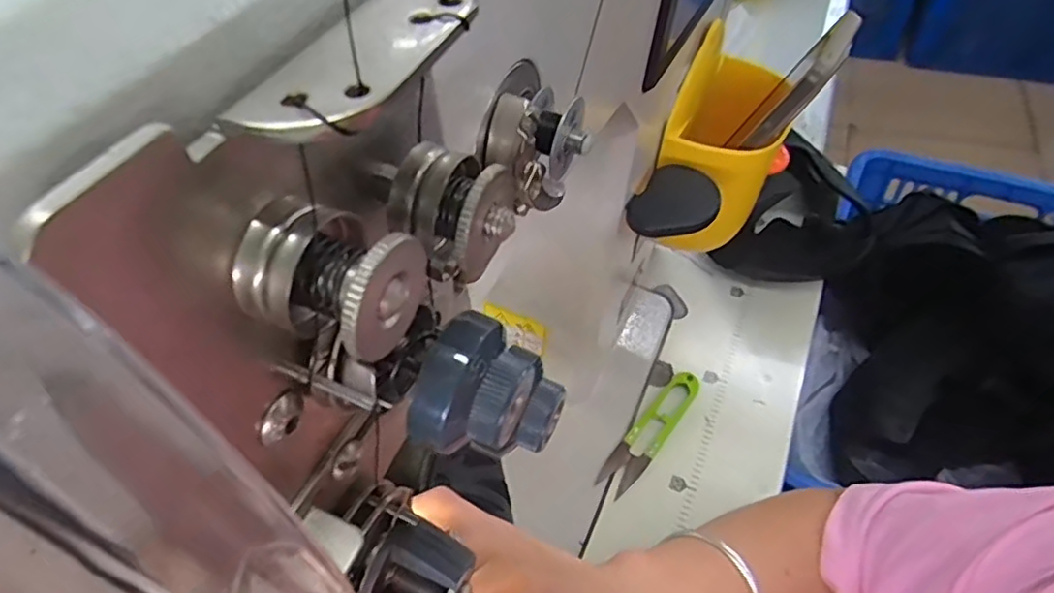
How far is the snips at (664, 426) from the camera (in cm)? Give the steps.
Edge pixels: (685, 371), (598, 483)
True size ≈ 10.9 cm
Size in pixels = √((685 − 598)² + (483 − 371)²) = 142 px
Focal length ≈ 650 px
Distance = focal length × true size ÷ size in pixels = 650 × 10.9 ÷ 142 = 49.9 cm
